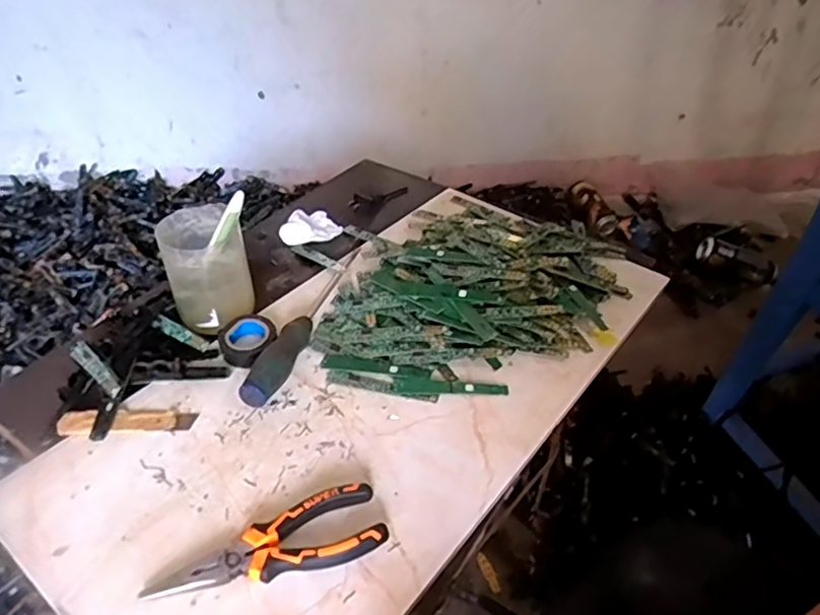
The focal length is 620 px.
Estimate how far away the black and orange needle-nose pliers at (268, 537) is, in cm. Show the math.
Opposite edges: (139, 593), (368, 501)
Real span across the view ≈ 16.9 cm
Apparent span = √((368 - 139)² + (593 - 501)²) = 247 px
Depth = focal length × real span / apparent span = 620 × 16.9 / 247 = 42.4 cm
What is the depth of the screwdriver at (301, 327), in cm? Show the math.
Opposite edges: (357, 247), (247, 404)
Real span across the view ≈ 18.6 cm
Apparent span = √((357 - 247)² + (404 - 247)²) = 192 px
Depth = focal length × real span / apparent span = 620 × 18.6 / 192 = 60.1 cm
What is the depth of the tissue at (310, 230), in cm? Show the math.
Opposite edges: (278, 236), (343, 227)
Real span across the view ≈ 7.8 cm
Apparent span = √((343 - 278)² + (236 - 227)²) = 66 px
Depth = focal length × real span / apparent span = 620 × 7.8 / 66 = 73.3 cm
